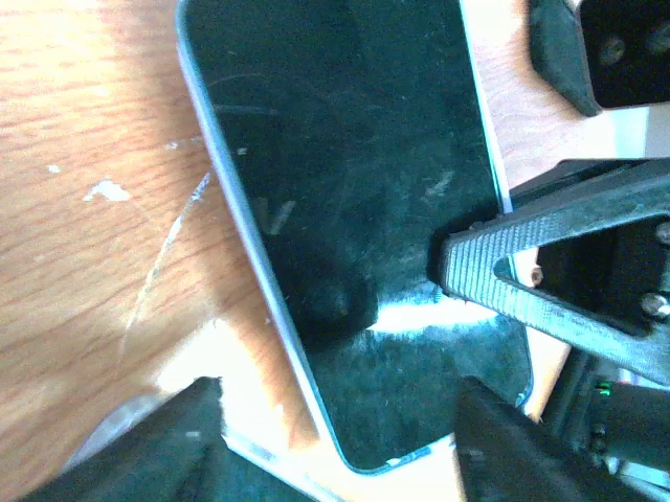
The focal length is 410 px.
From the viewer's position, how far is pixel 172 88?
0.365 ft

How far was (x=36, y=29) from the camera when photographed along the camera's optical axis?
0.295ft

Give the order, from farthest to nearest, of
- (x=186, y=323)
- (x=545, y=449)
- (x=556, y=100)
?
(x=556, y=100) > (x=186, y=323) > (x=545, y=449)

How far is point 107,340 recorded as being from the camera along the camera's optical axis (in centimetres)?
9.8

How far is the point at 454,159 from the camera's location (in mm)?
118

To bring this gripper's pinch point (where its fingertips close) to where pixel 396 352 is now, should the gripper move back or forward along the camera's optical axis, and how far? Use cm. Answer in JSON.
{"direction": "forward", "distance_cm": 2.9}

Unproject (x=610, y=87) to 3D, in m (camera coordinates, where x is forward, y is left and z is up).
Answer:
(0.149, -0.103, 0.061)

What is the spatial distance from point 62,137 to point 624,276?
0.157 metres

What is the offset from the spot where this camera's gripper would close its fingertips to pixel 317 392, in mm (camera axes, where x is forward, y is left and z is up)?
(24, 5, -6)

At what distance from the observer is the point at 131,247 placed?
10.3 cm

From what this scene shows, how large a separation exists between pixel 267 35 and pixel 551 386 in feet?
1.071

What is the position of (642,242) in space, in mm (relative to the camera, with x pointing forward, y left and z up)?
(119, -92, 3)

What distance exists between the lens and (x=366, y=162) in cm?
11.1

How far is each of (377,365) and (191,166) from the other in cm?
7.9

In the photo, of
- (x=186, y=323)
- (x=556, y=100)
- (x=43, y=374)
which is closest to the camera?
(x=43, y=374)

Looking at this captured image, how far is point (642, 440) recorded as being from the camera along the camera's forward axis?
310 mm

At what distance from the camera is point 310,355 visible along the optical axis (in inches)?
4.55

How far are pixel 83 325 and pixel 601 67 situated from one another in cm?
18.8

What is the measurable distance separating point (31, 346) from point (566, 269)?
0.518ft

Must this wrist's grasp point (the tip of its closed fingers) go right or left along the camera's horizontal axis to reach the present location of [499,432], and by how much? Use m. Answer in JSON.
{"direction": "right", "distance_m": 0.027}

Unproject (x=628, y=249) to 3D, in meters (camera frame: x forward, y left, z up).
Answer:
(0.122, -0.089, 0.001)

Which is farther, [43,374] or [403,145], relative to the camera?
[403,145]

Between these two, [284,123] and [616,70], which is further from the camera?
[616,70]

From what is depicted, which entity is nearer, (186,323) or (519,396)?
(186,323)

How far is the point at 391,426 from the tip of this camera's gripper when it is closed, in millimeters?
42

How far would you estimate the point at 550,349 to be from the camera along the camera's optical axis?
1.031ft

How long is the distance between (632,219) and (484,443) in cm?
7.9
